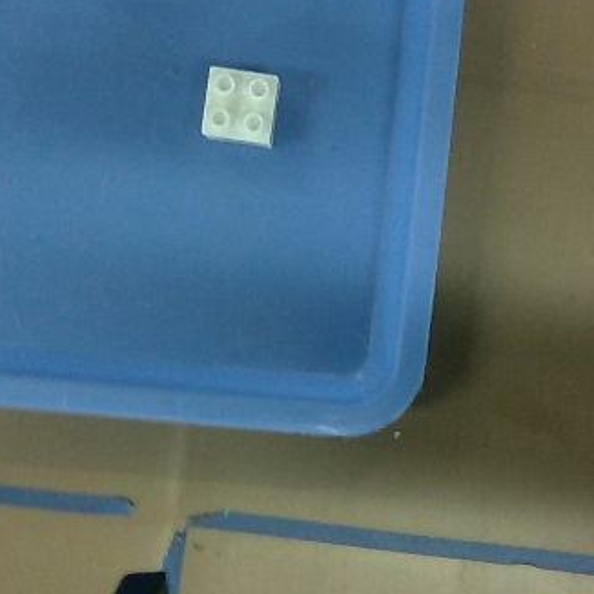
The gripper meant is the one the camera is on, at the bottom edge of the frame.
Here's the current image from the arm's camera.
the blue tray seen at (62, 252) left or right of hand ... left
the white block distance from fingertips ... 28.1 centimetres
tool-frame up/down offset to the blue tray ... up: 4.1 centimetres
